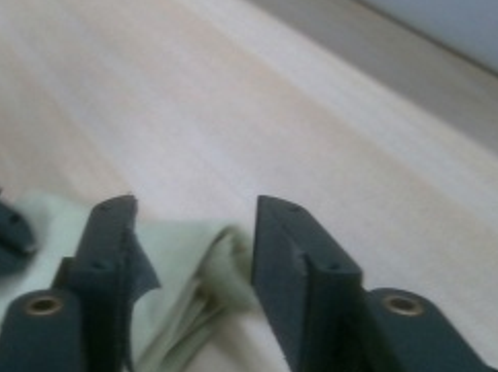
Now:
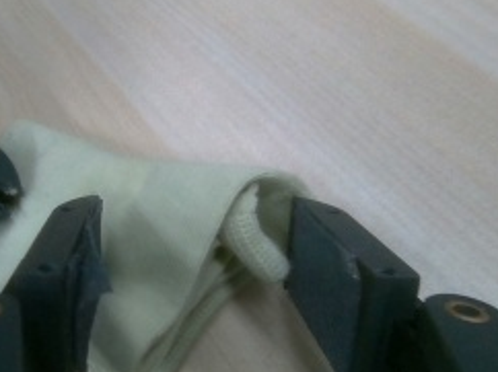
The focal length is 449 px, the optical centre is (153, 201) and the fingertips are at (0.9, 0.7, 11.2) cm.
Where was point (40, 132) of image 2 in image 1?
[51, 199]
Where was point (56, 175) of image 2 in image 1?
[65, 234]
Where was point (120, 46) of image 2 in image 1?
[114, 129]
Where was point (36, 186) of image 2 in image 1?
[48, 243]
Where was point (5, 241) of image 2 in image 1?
[21, 287]
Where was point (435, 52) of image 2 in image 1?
[363, 145]
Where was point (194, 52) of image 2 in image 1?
[176, 137]
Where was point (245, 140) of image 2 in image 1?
[218, 211]
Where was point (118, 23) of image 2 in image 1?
[112, 110]
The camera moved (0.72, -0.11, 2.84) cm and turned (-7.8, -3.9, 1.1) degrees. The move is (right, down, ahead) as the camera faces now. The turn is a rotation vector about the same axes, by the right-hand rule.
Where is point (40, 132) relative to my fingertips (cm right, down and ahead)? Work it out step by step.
In image 1: (51, 199)
Lens distortion: small
Without the rotation = (51, 199) rotated by (7.8, 3.9, -1.1) degrees = (81, 140)
Parallax in x = 81 - 40 = 41 px
Pixels from centre = 81 - 153 = -72 px
Depth = (focal length · move right - pixels from centre · move ahead) / parallax = (449 · 0.72 - (-72) · 2.84) / 41 = (323.28 - (-204.48)) / 41 = 527.76 / 41 = 12.9 cm
Right of the camera = (x - centre x) · depth / focal length = (40 - 153) · 12.9 / 449 = -3.2 cm
Down from the camera = (y - centre y) · depth / focal length = (132 - 201) · 12.9 / 449 = -2.0 cm
Offset = (right, down, depth) - fingertips = (-3.2, -2.0, 12.9) - (0.9, 0.7, 11.2) = (-4.1, -2.7, 1.7) cm
Between the fingers? no
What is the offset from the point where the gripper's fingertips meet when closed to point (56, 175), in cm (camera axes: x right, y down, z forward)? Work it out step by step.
In image 1: (65, 234)
Lens distortion: small
Without the rotation = (65, 234) rotated by (7.8, 3.9, -1.1) degrees = (97, 174)
Parallax in x = 97 - 56 = 41 px
Pixels from centre = 97 - 153 = -56 px
Depth = (focal length · move right - pixels from centre · move ahead) / parallax = (449 · 0.72 - (-56) · 2.84) / 41 = (323.28 - (-159.04)) / 41 = 482.32 / 41 = 11.8 cm
Right of the camera = (x - centre x) · depth / focal length = (56 - 153) · 11.8 / 449 = -2.5 cm
Down from the camera = (y - centre y) · depth / focal length = (175 - 201) · 11.8 / 449 = -0.7 cm
Offset = (right, down, depth) - fingertips = (-2.5, -0.7, 11.8) - (0.9, 0.7, 11.2) = (-3.4, -1.4, 0.6) cm
Between the fingers? maybe
